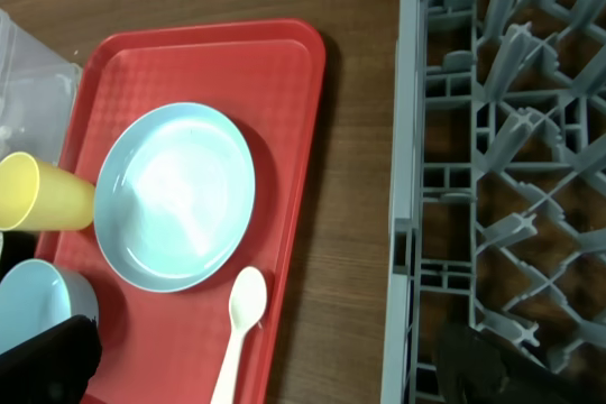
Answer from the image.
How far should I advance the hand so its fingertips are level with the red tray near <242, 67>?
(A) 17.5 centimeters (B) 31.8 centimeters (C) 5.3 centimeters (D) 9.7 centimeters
(B)
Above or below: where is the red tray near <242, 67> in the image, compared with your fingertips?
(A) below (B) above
(B)
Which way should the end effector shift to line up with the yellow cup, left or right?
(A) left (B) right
(A)
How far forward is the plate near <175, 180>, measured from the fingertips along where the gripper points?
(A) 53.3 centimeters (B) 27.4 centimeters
(B)
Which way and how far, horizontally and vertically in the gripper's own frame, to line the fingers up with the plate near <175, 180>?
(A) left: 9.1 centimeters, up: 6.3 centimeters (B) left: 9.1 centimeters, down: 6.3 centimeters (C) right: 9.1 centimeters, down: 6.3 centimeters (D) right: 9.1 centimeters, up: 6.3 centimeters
(B)
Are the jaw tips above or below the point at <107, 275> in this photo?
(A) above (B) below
(B)
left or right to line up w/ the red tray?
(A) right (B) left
(B)
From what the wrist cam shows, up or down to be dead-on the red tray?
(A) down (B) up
(B)
